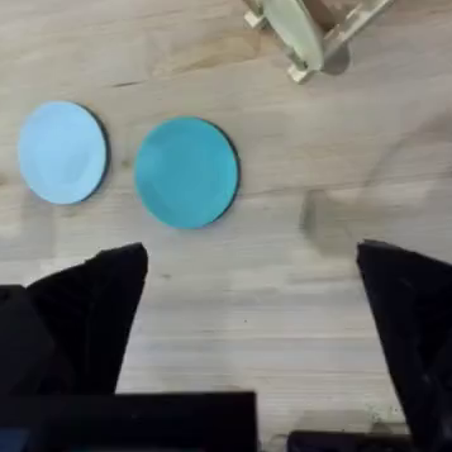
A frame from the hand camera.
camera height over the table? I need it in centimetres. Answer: 45.5 cm
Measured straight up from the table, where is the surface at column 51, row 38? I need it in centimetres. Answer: 0.0 cm
